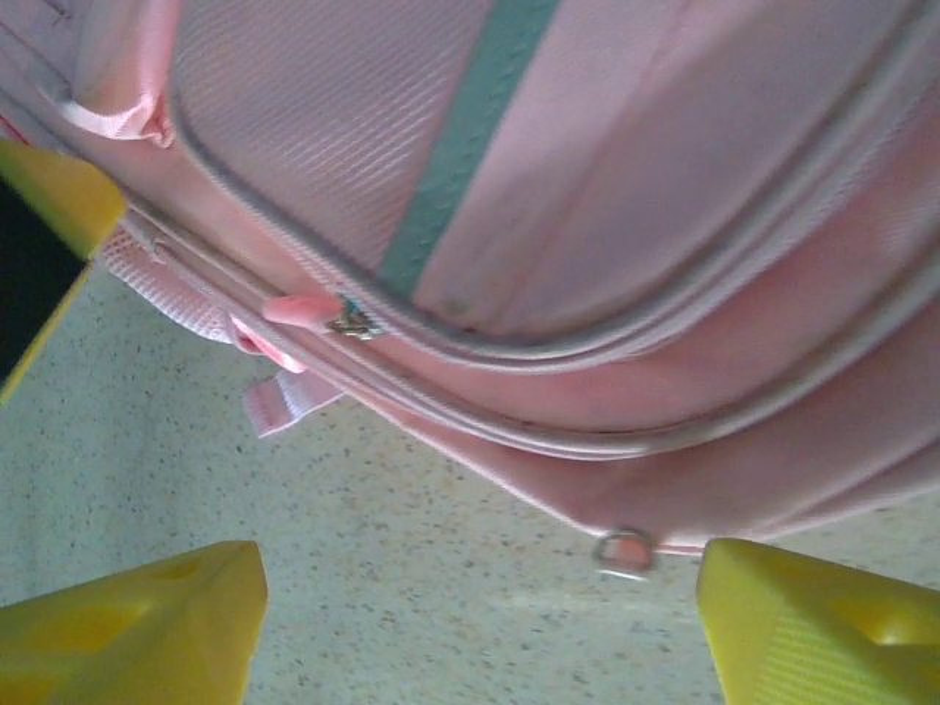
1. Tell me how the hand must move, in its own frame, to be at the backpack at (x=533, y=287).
right 0.4 in, up 1.3 in and forward 1.6 in
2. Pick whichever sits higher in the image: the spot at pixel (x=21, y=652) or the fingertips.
the fingertips
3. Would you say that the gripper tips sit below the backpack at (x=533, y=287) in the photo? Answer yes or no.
yes
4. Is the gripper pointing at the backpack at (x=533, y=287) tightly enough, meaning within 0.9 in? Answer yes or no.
no
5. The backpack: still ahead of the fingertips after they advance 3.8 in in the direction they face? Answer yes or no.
no
